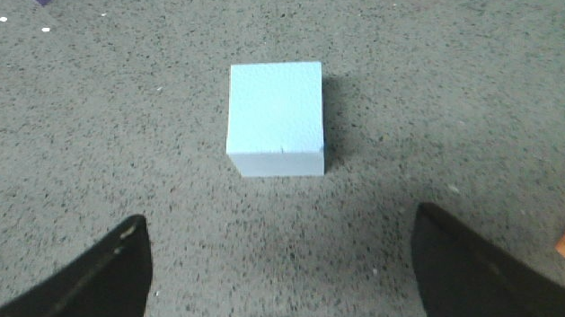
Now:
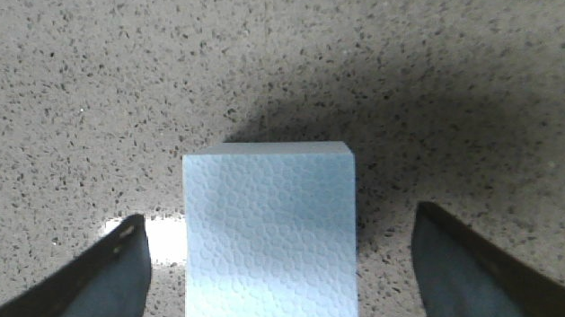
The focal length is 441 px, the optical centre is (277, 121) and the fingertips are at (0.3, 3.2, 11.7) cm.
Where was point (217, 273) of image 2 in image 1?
[245, 122]
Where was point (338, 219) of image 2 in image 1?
[312, 92]
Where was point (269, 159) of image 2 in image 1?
[276, 65]
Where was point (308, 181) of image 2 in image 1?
[296, 75]
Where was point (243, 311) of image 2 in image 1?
[259, 140]
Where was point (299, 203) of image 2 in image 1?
[291, 85]
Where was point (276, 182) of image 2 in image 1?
[279, 76]
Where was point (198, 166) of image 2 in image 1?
[238, 70]
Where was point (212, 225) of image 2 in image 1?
[244, 96]
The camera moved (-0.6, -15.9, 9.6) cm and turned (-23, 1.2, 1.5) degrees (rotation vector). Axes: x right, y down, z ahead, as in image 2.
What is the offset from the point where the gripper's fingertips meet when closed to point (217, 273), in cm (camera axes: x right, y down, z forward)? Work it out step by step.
Match in image 1: (245, 122)
Lens distortion: small
Without the rotation = (245, 122) rotated by (23, -1.2, -1.5) degrees = (230, -64)
Parallax in y = -64 - 273 = -337 px
Pixels from centre = -64 - 121 = -185 px
Depth = (focal length * move down - pixels from centre * move ahead) / parallax = (441 * (-15.9) - (-185) * 9.6) / (-337) = (-7011.9 - (-1776)) / (-337) = -5235.9 / (-337) = 15.5 cm
Right of the camera = (x - centre x) * depth / focal length = (217 - 277) * 15.5 / 441 = -2.1 cm
Down from the camera = (y - centre y) * depth / focal length = (273 - 121) * 15.5 / 441 = 5.3 cm
Offset = (right, down, depth) - fingertips = (-2.1, 5.3, 15.5) - (0.3, 3.2, 11.7) = (-2.4, 2.1, 3.8) cm
Between the fingers? no
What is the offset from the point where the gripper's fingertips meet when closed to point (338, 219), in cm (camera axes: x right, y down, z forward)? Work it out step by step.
Match in image 1: (312, 92)
Lens distortion: small
Without the rotation = (312, 92) rotated by (23, -1.2, -1.5) degrees = (303, -102)
Parallax in y = -102 - 219 = -321 px
Pixels from centre = -102 - 121 = -223 px
Depth = (focal length * move down - pixels from centre * move ahead) / parallax = (441 * (-15.9) - (-223) * 9.6) / (-321) = (-7011.9 - (-2140.8)) / (-321) = -4871.1 / (-321) = 15.2 cm
Right of the camera = (x - centre x) * depth / focal length = (338 - 277) * 15.2 / 441 = 2.1 cm
Down from the camera = (y - centre y) * depth / focal length = (219 - 121) * 15.2 / 441 = 3.4 cm
Offset = (right, down, depth) - fingertips = (2.1, 3.4, 15.2) - (0.3, 3.2, 11.7) = (1.8, 0.2, 3.5) cm
Between the fingers? no
